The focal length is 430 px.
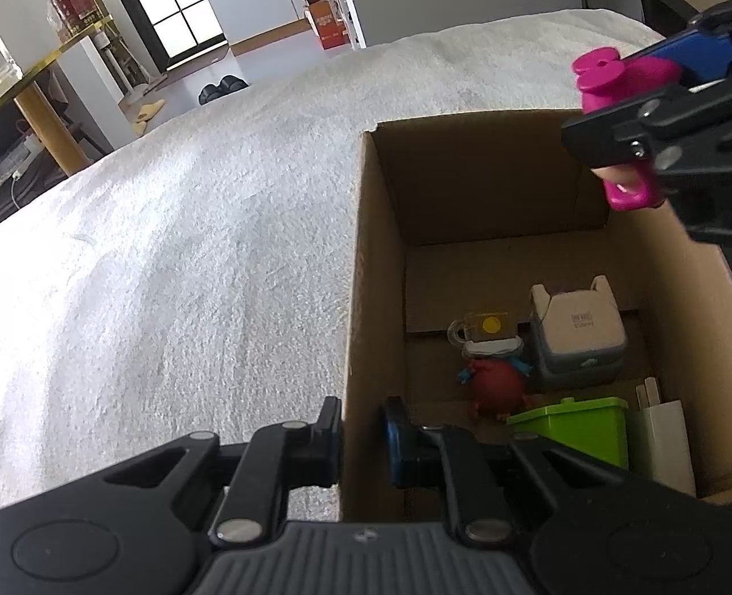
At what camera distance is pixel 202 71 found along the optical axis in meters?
2.058

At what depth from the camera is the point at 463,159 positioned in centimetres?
19.7

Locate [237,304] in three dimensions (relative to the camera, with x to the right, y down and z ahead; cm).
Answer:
(-8.4, 0.5, 27.0)

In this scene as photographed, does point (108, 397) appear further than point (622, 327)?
Yes

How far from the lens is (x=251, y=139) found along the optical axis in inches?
17.10

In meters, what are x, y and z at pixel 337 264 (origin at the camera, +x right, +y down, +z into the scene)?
(-0.018, -0.021, 0.270)

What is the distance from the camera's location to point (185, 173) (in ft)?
1.413

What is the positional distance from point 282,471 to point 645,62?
0.456ft

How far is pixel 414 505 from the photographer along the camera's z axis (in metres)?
0.157

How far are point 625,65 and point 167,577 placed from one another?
0.149 metres

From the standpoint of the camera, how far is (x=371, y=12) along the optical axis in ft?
3.693

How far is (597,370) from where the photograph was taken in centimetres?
15.6

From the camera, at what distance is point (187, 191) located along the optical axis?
40.4 cm

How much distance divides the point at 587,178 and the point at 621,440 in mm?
140

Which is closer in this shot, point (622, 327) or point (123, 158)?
point (622, 327)

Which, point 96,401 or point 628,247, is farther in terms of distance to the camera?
point 96,401

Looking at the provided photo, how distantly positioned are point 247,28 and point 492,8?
1.451m

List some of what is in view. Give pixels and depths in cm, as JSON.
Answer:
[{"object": "cardboard box", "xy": [369, 266], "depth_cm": 15.9}]
